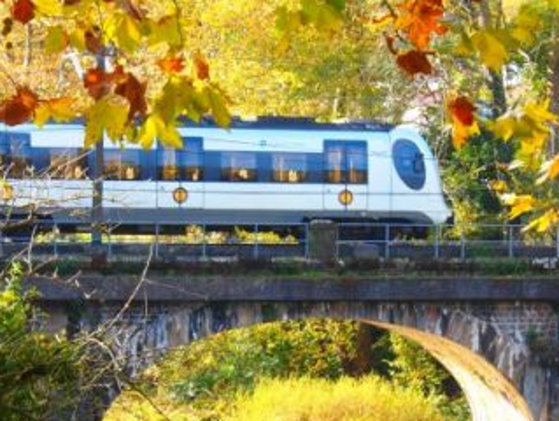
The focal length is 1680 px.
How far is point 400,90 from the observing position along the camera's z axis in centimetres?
3737

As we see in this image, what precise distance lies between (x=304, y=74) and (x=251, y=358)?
5970 millimetres

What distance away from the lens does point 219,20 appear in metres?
33.3

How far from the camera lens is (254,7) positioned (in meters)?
34.3

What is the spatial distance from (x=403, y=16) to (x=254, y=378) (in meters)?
28.7

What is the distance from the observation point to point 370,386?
31189 millimetres

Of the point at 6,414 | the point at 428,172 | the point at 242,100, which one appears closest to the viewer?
the point at 6,414

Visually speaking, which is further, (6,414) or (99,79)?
(6,414)

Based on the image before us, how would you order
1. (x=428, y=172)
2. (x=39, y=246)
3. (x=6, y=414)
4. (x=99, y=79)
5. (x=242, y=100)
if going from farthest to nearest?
1. (x=242, y=100)
2. (x=428, y=172)
3. (x=39, y=246)
4. (x=6, y=414)
5. (x=99, y=79)

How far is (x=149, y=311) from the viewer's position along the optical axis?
2429 cm

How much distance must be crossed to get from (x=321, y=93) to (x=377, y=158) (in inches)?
293

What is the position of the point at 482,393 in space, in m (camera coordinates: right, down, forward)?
(3.48, 3.13, 28.62)

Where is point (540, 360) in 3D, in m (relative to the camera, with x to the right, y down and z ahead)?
(4.07, 2.33, 26.01)

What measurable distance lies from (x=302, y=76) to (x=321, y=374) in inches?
243

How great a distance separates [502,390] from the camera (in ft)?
88.3

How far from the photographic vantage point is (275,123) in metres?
28.1

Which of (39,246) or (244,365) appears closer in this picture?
(39,246)

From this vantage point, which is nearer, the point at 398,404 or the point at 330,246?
the point at 330,246

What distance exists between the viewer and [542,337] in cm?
2620

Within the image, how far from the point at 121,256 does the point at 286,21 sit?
64.2 feet

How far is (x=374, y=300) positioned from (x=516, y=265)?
2.46 meters

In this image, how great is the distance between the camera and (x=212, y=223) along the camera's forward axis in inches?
1110

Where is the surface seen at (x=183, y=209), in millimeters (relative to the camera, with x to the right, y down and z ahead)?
(-1571, -11, 27719)
